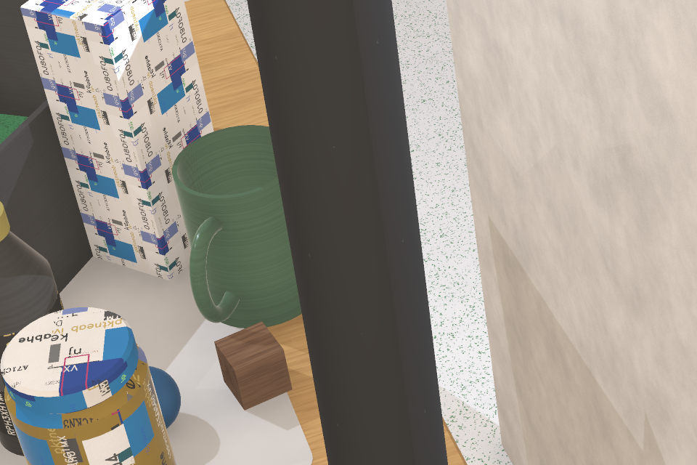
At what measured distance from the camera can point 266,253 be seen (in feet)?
3.33

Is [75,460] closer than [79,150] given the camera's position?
Yes

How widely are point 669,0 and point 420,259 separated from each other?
1.603 ft

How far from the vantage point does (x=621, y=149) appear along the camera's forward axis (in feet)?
3.74

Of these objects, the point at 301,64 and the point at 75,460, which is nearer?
the point at 301,64

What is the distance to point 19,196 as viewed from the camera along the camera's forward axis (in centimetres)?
105.0

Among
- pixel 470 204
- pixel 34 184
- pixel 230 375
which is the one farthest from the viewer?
pixel 470 204

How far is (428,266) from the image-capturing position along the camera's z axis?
2.07 meters

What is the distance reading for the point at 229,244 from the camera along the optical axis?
3.311 feet

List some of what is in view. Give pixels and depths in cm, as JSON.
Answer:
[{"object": "jar", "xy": [83, 392], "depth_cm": 80.9}, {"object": "box", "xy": [123, 119], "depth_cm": 102.6}]

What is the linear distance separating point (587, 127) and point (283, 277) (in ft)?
0.94

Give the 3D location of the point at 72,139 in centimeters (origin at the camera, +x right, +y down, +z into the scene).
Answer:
(-17.3, -5.9, 106.7)

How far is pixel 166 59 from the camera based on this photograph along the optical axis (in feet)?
3.41

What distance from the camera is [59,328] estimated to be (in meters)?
0.85

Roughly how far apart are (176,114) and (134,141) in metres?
0.04

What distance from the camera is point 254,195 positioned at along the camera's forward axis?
3.248ft

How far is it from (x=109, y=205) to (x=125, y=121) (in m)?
0.08

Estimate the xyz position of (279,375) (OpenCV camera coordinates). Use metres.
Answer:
(-0.040, 0.083, 0.987)
